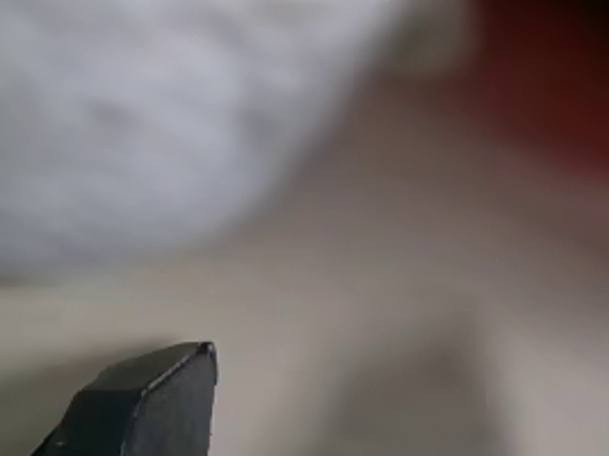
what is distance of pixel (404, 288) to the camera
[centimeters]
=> About 12.9 centimeters from the camera.
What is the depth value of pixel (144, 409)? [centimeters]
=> Around 8.3 centimeters.
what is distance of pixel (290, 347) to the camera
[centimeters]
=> 11.8 centimeters or so.
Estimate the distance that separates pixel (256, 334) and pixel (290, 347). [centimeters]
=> 0.5 centimeters or so.
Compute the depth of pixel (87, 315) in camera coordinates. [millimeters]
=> 111 millimeters from the camera.
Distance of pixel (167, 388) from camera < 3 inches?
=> No.
